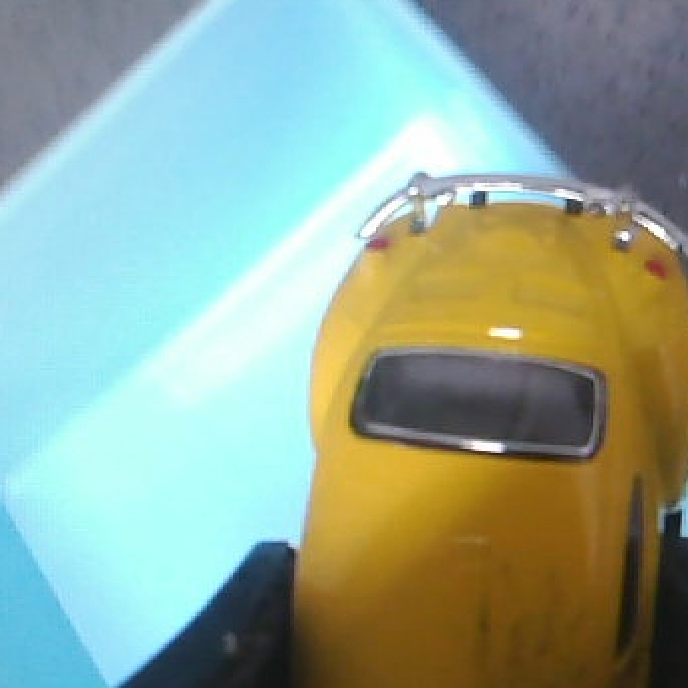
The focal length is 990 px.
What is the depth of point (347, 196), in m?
0.34
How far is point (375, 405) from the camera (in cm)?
9.7
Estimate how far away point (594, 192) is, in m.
0.12
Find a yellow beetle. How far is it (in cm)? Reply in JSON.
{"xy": [511, 355], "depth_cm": 9.7}
